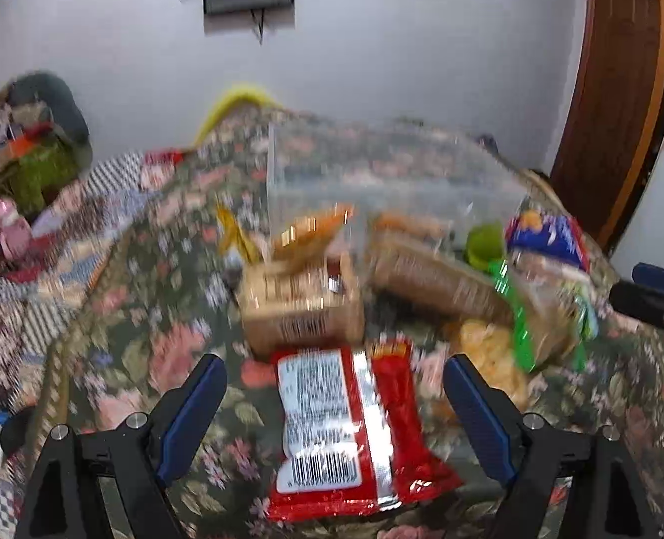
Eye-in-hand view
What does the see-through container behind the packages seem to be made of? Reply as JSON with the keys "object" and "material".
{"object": "see-through container", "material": "clear plastic"}
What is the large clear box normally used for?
Storing and organising things
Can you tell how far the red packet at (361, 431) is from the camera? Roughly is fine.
The depth is 13 cm.
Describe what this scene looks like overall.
An assortment of packaged items is spread over a dark floral cover, with a clear container behind them. A plain pale wall and a brown wooden door are in the background. Dark gripper fingers with blue pads reach in from the bottom of the view.
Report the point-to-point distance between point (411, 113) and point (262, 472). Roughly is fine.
172 cm or so.
